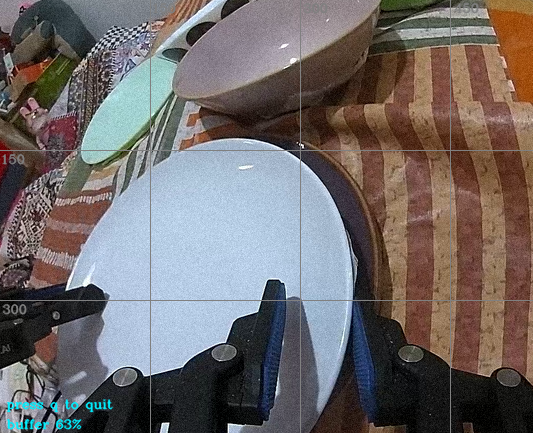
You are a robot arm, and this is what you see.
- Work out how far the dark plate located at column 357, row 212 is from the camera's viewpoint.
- 14.1 cm
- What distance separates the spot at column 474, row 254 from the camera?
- 12.4 cm
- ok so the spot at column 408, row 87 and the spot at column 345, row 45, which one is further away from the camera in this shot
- The spot at column 408, row 87
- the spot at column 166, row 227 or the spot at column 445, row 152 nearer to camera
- The spot at column 445, row 152
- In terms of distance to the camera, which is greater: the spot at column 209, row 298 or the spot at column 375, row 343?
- The spot at column 209, row 298
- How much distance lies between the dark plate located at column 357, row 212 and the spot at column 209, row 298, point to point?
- 8.3 cm
